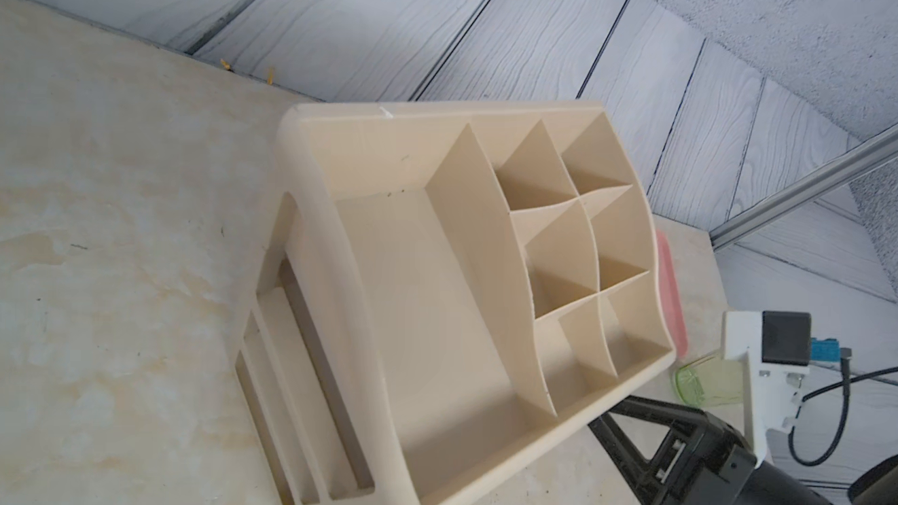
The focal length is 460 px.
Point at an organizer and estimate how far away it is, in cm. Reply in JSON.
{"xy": [455, 323], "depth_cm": 23.9}
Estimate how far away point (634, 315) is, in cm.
28.2
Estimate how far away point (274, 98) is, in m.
0.50
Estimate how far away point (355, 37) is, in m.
0.48
